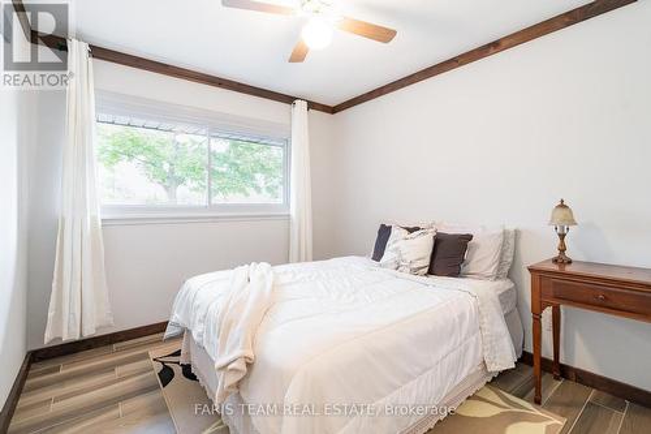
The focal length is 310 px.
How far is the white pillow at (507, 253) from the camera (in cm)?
233.0
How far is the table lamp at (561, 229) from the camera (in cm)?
190.4
